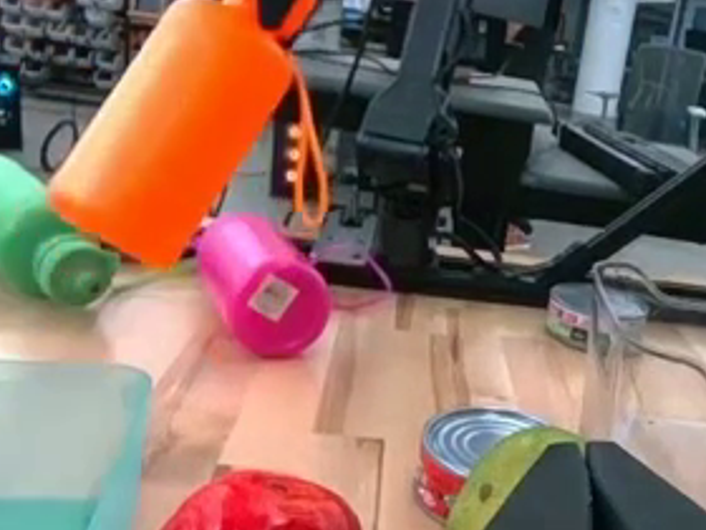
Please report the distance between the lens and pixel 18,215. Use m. 0.644 m
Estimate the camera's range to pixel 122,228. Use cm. 44.7 cm
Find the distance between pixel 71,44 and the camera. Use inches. 180.1 in
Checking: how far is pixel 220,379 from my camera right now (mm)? 552 mm
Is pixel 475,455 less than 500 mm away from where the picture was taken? yes
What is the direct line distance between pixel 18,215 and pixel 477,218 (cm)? 61.9 cm
